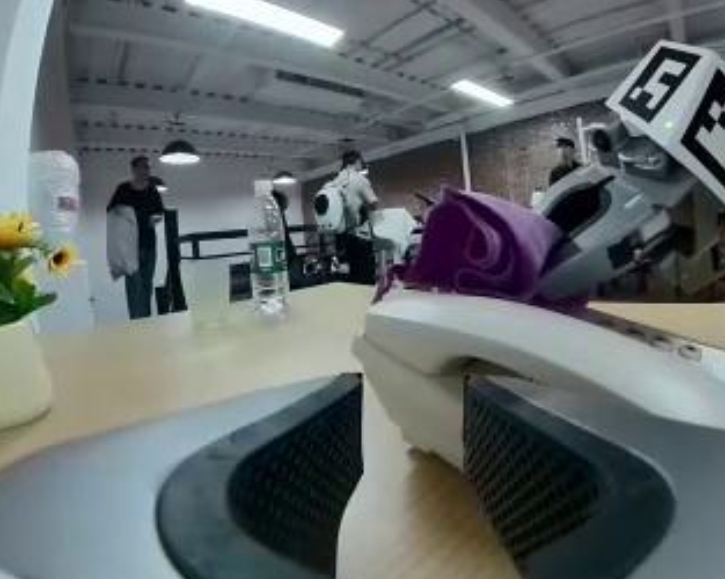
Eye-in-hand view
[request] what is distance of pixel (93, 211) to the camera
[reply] About 177.6 in from the camera.
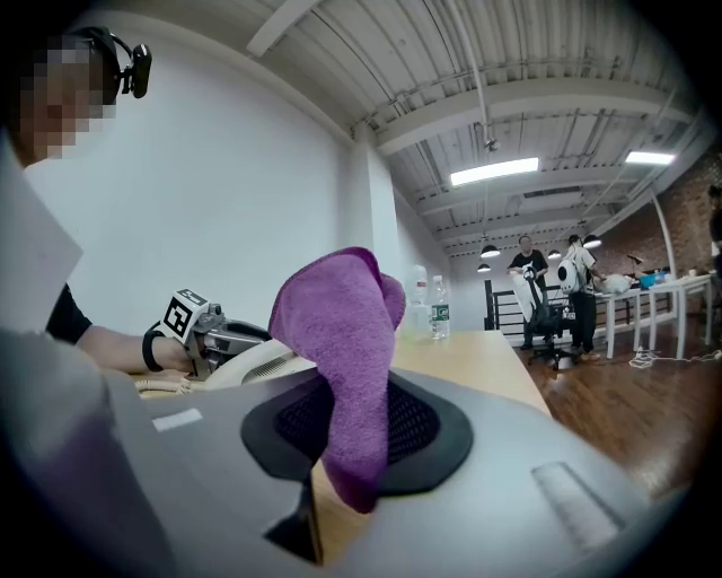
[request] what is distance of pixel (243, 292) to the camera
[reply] About 30.6 in from the camera.
